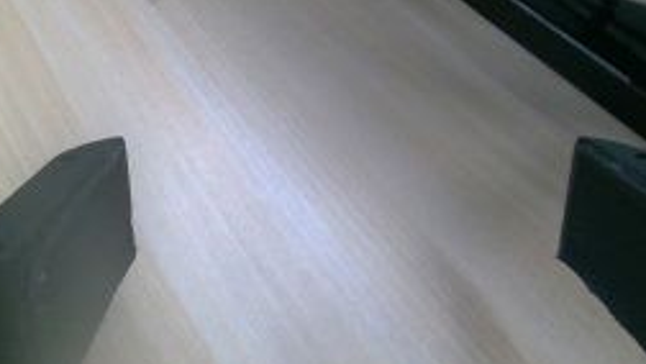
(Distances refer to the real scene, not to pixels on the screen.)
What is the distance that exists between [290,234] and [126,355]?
1.84 inches

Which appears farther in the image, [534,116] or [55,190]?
[534,116]

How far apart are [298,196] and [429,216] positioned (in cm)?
3.4

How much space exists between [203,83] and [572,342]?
0.392 feet

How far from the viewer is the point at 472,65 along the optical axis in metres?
0.171

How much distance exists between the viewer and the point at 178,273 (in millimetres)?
137

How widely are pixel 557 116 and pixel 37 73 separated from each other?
160mm

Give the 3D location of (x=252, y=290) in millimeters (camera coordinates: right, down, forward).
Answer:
(-17, 26, 134)

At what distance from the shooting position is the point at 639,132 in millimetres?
155

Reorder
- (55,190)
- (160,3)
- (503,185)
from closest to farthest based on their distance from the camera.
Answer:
(55,190)
(503,185)
(160,3)

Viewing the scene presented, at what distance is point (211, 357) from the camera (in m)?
0.126

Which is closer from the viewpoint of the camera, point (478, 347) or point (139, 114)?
point (478, 347)

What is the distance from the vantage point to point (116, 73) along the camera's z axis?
17.2cm

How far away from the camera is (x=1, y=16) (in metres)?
0.187

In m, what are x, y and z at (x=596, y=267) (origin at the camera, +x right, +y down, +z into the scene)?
(0.042, 0.013, 0.090)

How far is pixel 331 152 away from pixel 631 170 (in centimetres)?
8.4

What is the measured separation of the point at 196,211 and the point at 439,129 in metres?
0.071

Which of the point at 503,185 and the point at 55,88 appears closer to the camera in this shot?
the point at 503,185

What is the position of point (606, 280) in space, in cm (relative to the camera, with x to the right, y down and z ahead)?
(4.3, 1.5, 8.8)

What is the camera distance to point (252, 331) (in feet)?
0.424

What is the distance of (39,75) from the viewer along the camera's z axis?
0.172m

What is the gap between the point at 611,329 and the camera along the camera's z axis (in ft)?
0.423

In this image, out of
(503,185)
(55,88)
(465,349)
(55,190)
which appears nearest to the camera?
(55,190)
